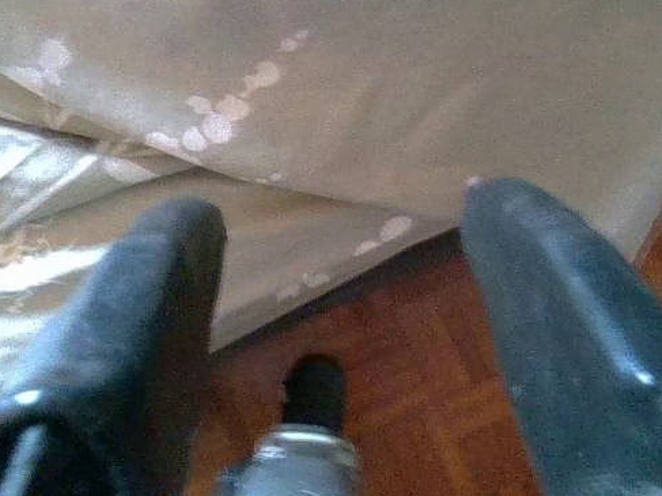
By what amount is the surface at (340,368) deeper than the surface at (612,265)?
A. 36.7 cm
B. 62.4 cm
B
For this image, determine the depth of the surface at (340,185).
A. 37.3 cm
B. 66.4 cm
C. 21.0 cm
C
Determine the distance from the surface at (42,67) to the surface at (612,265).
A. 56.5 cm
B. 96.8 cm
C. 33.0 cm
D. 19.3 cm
D
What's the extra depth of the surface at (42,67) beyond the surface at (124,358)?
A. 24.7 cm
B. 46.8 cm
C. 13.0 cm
C
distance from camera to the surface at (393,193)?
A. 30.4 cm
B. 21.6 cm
B
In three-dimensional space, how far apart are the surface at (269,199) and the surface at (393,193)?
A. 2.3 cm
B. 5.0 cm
B
